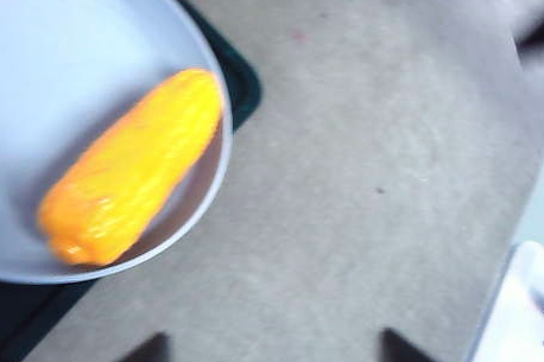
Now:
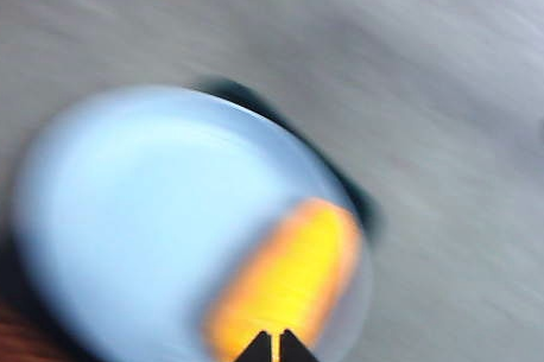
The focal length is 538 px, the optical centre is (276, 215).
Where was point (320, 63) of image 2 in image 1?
out of view
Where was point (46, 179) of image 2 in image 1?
out of view
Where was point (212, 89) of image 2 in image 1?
out of view
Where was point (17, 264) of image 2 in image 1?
out of view
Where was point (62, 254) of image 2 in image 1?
out of view
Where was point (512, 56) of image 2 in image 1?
out of view
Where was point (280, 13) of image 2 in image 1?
out of view
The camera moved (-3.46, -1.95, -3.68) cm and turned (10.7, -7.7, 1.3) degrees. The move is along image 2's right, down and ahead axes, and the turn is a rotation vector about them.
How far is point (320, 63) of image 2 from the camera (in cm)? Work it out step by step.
Same point in image 1: out of view, so can't triangulate
Depth: about 48.9 cm
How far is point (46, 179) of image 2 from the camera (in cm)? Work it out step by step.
Same point in image 1: out of view, so can't triangulate
Depth: about 34.0 cm
